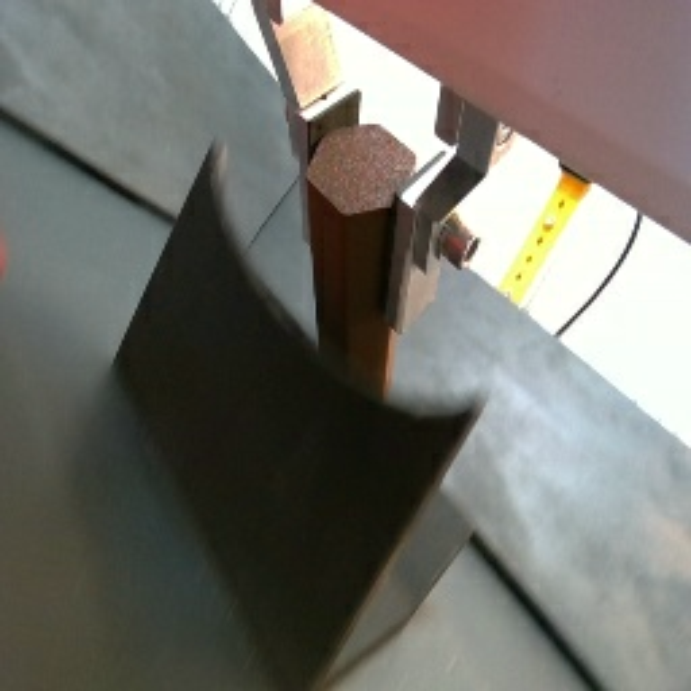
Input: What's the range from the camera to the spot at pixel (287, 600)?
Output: The spot at pixel (287, 600) sits about 0.112 m away.
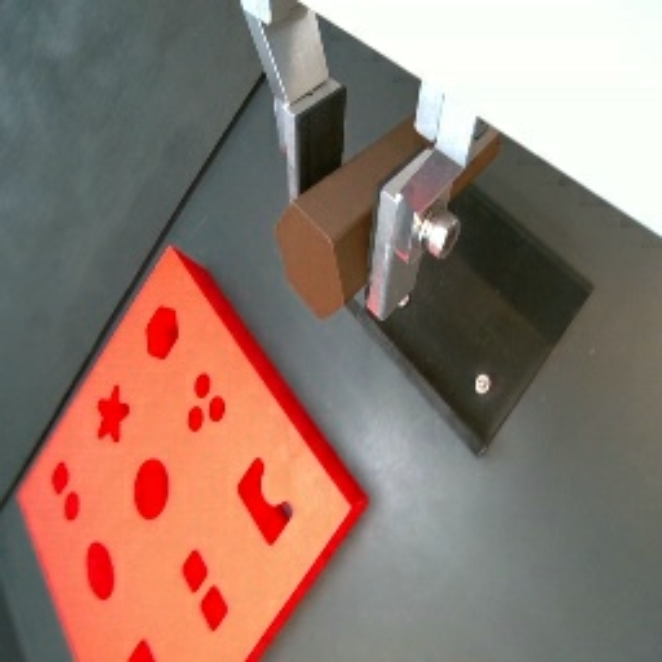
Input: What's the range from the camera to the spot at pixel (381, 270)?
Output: The spot at pixel (381, 270) sits about 0.124 m away.
